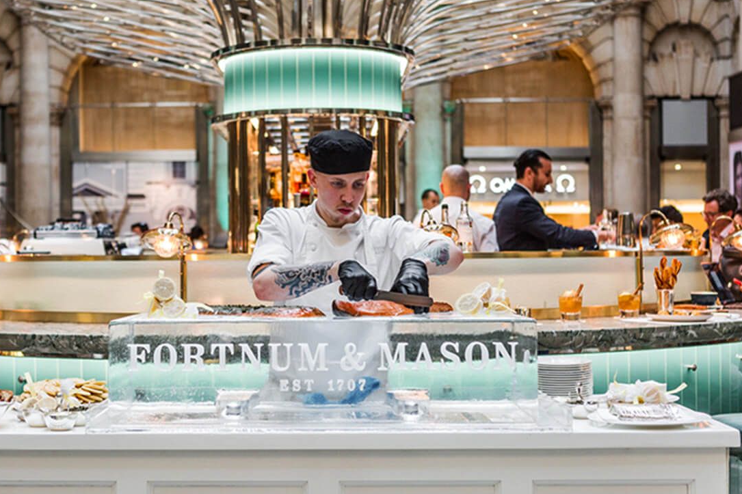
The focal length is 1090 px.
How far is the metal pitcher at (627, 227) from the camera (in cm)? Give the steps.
Edge pixels: (626, 212), (626, 247)
Real size ≈ 20.7 cm
Size in the image = 247 - 212 = 35 px
Distance from the camera = focal length × real size / size in the image = 1090 × 20.7 / 35 = 644.7 cm
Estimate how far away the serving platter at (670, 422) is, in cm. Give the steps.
Edge pixels: (589, 420), (710, 416)
Real size ≈ 32.3 cm
Size in the image = √((710 - 589)² + (420 - 416)²) = 121 px
Distance from the camera = focal length × real size / size in the image = 1090 × 32.3 / 121 = 291.0 cm
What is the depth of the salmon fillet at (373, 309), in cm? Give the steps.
Edge pixels: (332, 308), (412, 309)
Real size ≈ 21.5 cm
Size in the image = √((412 - 332)² + (309 - 308)²) = 80 px
Distance from the camera = focal length × real size / size in the image = 1090 × 21.5 / 80 = 292.9 cm
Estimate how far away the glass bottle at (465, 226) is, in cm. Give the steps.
Edge pixels: (463, 201), (466, 253)
Real size ≈ 30.8 cm
Size in the image = √((466 - 463)² + (253 - 201)²) = 52 px
Distance from the camera = focal length × real size / size in the image = 1090 × 30.8 / 52 = 645.6 cm
